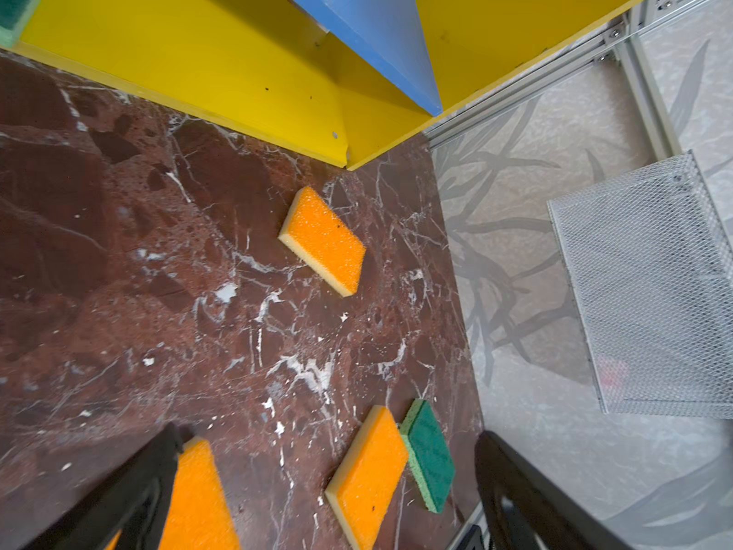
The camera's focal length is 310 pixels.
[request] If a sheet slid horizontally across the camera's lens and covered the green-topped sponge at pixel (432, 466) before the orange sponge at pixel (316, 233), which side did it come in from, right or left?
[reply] right
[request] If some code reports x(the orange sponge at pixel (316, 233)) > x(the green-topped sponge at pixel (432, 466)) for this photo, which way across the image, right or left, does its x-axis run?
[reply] left
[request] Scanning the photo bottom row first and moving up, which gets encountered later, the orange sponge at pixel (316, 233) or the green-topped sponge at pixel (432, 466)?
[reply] the orange sponge
